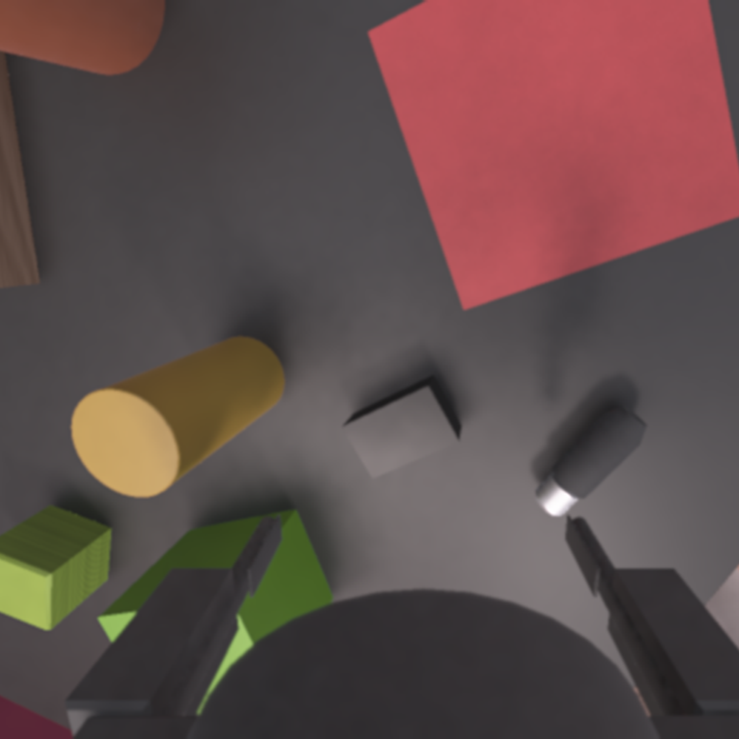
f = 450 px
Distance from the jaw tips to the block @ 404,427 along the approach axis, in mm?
30mm or so.
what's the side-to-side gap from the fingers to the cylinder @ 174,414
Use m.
0.072m to the left.
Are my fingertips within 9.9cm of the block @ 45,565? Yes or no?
No
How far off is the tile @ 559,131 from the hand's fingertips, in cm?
About 13.9cm straight-line.
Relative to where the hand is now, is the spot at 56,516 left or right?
Left, I think.
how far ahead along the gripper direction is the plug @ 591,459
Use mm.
Roughly 18mm.
